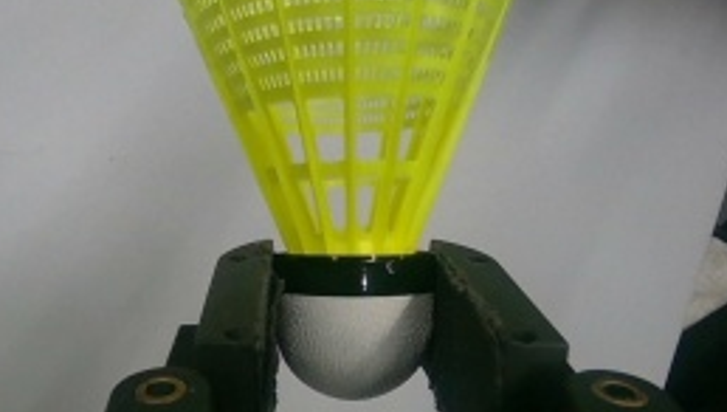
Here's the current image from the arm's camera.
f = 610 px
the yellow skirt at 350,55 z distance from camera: 7.5 cm.
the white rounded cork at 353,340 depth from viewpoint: 8.8 cm.
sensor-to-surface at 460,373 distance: 8.3 cm.
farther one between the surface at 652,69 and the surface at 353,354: The surface at 652,69.
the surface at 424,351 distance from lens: 9.6 cm.
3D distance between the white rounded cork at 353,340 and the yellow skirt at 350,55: 4.0 cm.
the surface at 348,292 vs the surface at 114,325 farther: The surface at 114,325.
